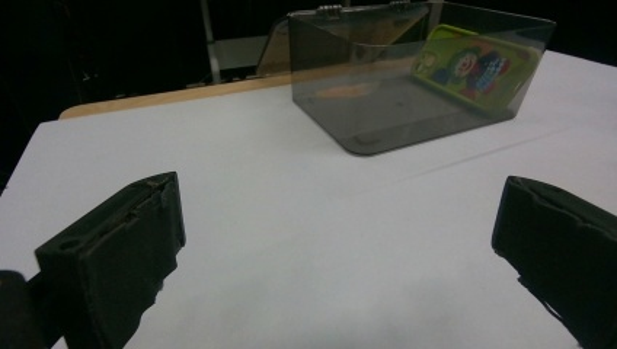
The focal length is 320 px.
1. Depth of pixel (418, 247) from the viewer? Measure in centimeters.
20.6 centimeters
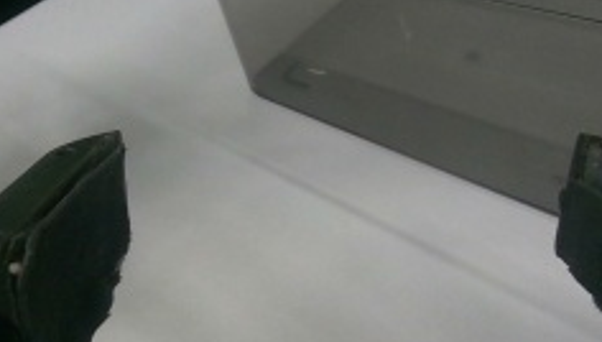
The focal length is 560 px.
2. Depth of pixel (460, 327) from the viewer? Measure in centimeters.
21.3 centimeters
